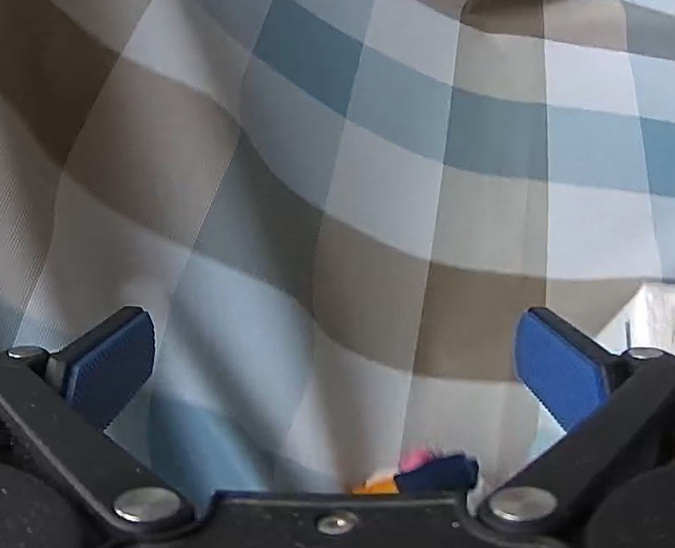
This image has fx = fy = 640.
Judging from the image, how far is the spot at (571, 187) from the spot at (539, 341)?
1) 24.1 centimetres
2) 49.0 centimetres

1) 24.1 centimetres

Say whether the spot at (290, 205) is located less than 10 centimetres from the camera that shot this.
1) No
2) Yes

1) No

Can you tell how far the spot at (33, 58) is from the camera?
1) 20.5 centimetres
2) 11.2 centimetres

1) 20.5 centimetres

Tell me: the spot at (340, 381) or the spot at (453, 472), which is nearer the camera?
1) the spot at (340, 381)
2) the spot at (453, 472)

2) the spot at (453, 472)

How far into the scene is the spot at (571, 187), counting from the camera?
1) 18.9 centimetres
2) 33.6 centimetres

2) 33.6 centimetres

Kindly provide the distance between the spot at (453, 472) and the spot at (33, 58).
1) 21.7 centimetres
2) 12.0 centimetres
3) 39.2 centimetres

1) 21.7 centimetres

